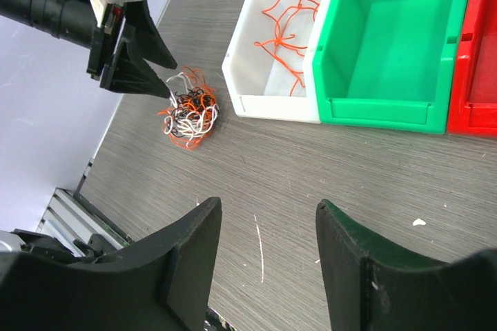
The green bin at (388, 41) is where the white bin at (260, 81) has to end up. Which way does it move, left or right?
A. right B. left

A

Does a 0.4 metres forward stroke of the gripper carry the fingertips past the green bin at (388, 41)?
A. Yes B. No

A

